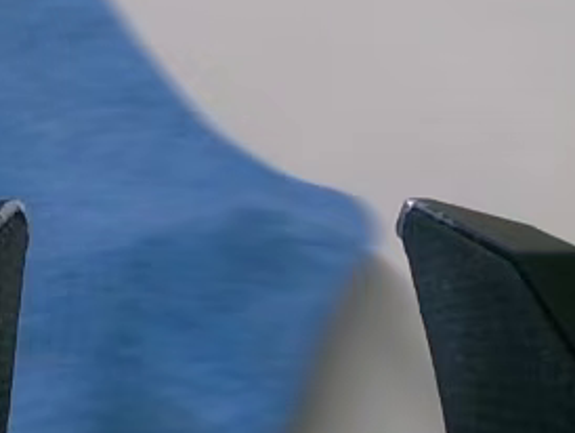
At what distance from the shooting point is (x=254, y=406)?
0.499 feet

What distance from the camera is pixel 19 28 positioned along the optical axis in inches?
8.39

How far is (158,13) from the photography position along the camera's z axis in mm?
224

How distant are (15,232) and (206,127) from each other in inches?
4.00

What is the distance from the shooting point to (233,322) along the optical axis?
160 millimetres

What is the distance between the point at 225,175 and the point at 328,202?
0.078ft

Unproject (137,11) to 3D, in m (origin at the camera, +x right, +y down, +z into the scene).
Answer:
(-0.042, -0.057, 0.225)

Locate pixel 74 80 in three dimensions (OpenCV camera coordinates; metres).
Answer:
(-0.054, -0.034, 0.203)

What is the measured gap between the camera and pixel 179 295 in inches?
6.43

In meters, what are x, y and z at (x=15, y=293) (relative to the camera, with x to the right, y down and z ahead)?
(-0.033, 0.010, 0.099)

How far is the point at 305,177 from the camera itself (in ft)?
0.631

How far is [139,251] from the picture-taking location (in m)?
0.168

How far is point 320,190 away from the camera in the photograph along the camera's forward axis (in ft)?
0.606

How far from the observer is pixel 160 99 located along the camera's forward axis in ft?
0.657

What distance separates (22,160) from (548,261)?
0.138m
